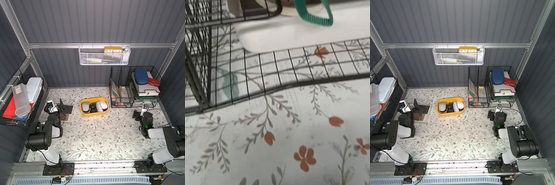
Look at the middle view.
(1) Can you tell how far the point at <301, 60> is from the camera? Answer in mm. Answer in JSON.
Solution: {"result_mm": 237}
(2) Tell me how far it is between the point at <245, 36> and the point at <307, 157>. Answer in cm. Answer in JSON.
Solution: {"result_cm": 10.7}
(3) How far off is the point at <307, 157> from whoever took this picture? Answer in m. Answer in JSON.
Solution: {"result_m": 0.189}
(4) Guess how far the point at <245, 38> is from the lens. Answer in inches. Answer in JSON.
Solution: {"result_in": 8.0}
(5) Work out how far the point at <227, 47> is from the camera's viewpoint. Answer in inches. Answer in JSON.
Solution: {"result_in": 9.7}
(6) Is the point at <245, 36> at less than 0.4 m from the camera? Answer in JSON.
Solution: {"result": true}
